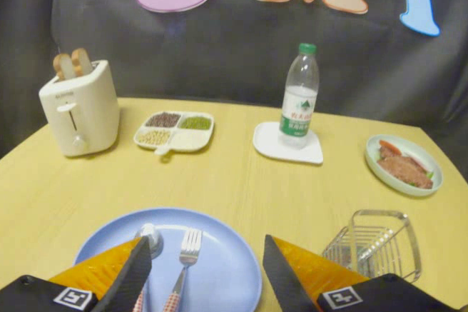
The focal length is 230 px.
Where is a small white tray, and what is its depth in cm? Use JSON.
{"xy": [188, 141], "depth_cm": 47.0}
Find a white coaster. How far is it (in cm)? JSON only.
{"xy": [309, 155], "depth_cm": 44.0}
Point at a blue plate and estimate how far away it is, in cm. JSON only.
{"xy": [223, 283], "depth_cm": 21.9}
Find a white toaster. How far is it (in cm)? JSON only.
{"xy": [80, 105], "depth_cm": 37.7}
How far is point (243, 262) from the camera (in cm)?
23.6
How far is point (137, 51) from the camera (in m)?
0.663
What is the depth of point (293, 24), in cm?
53.2
